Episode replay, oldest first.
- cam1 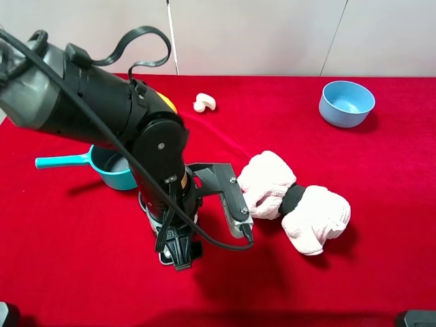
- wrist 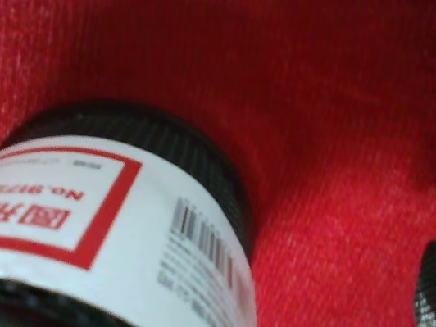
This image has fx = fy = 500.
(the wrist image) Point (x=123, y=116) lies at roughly 0.133 m from the camera.
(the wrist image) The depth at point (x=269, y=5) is 0.135 m.
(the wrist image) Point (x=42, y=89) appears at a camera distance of 0.141 m.
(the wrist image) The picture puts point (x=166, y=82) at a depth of 0.142 m.
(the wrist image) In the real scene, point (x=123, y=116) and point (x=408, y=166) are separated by 0.087 m, point to point.
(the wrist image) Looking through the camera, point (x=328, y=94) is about 0.145 m away.
